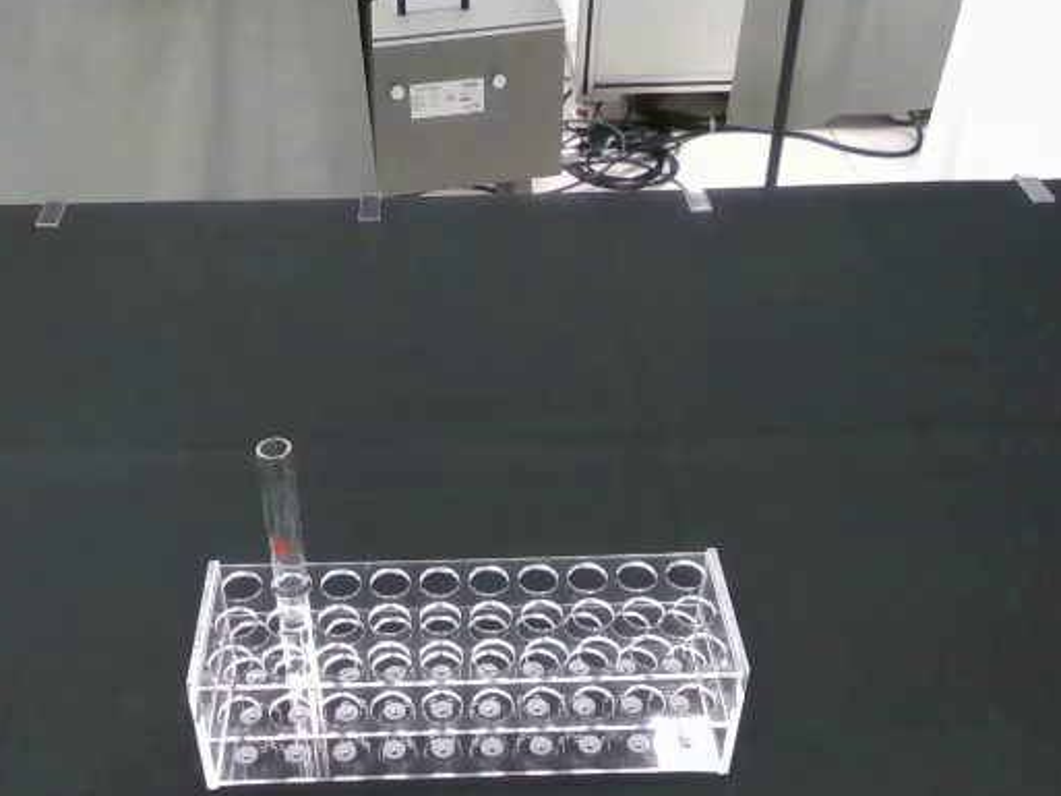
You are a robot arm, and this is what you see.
Operator: Tell me how long the rack is, end to end. In inches, please.
Robot: 9.9 inches
Operator: Quick check: width of the rack? In inches, please.
Robot: 4.1 inches
Operator: Tell me how far into the scene the rack sits, measured from the camera. In inches, please.
Robot: 23.8 inches
Operator: Find the distance between the grey box and the camera. In inches, please.
Robot: 76.1 inches
Operator: Range to the tube? In inches, please.
Robot: 23.1 inches
